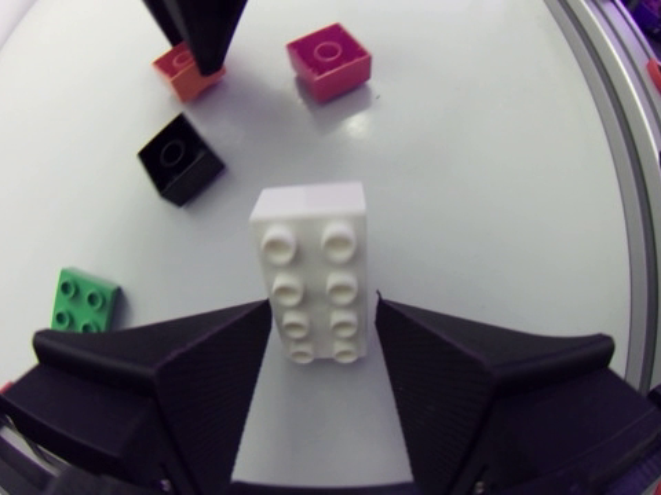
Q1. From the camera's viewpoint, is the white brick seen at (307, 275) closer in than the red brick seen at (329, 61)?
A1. Yes.

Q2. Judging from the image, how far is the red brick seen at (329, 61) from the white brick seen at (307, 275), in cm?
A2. 10.0 centimeters.

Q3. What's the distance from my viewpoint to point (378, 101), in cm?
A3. 14.6 centimeters.

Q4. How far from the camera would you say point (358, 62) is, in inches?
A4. 5.0 inches.

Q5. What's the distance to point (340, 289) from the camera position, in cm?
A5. 10.9 centimeters.

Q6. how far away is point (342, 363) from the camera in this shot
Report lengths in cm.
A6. 12.9 centimeters.

